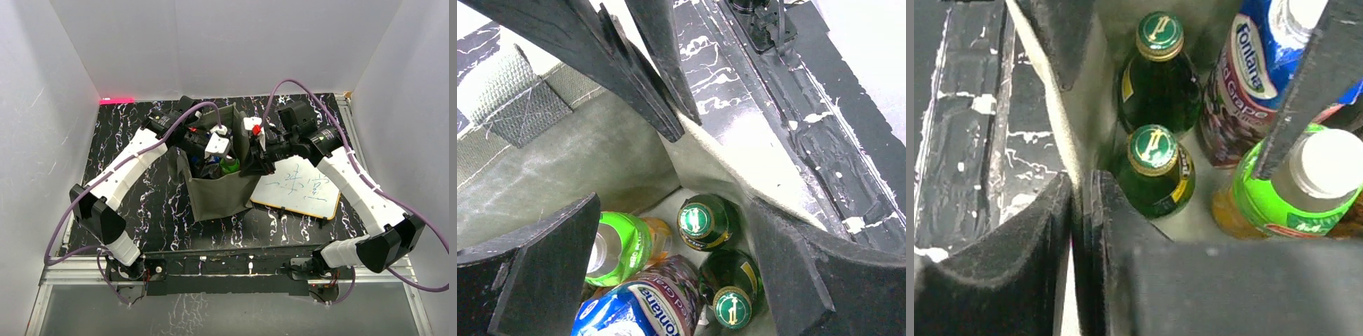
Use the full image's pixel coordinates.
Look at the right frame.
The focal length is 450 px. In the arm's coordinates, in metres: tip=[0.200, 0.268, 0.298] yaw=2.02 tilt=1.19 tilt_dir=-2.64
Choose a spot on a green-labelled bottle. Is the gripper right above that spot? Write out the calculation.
Green-labelled bottle: pixel (1286, 192)
Spot straight below the gripper: (1079, 178)
Error right in the image ~ 0.091 m
Error up in the image ~ 0.007 m, after correcting for the viewing angle (in raw pixels, the point is below the landing spot)
Image right, in the arm's axes = (cos(yaw), sin(yaw)) = (cos(2.02), sin(2.02)) = (-0.434, 0.901)
Image up, in the arm's axes = (-sin(yaw), cos(yaw)) = (-0.901, -0.434)
Move = error right * image right + error up * image up = 0.091 * (-0.434, 0.901) + 0.007 * (-0.901, -0.434) = (-0.046, 0.079) m
Goal = tip + move = (0.200, 0.268) + (-0.046, 0.079) = (0.154, 0.347) m
Distance to move = sqrt((-0.046)**2 + 0.079**2) = 0.091 m
Lined up (within 0.02 m)? 0.091 >= 0.02, so no
